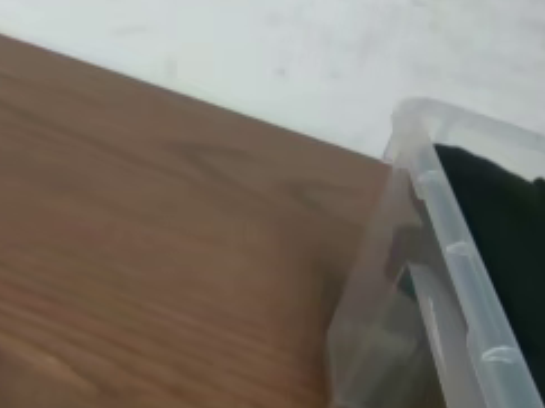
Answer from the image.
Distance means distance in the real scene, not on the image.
The direct distance between the spot at pixel column 319, row 382 and the spot at pixel column 182, row 388 works out to 7.6 centimeters.
The z-distance from the camera to the spot at pixel column 319, row 382 is 37.9 centimeters.
Between the spot at pixel column 169, row 368 and the spot at pixel column 196, row 189, the more distant from the lens is the spot at pixel column 196, row 189.
Relative to the camera, the spot at pixel column 108, row 54 sits at a depth of 59.8 centimeters.
